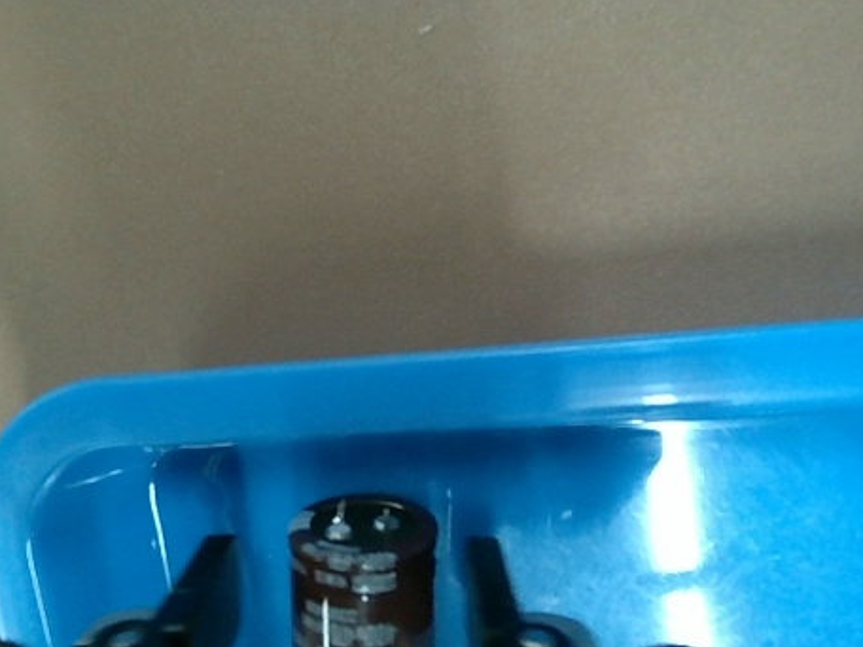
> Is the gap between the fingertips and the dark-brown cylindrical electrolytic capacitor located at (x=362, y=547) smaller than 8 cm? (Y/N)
Y
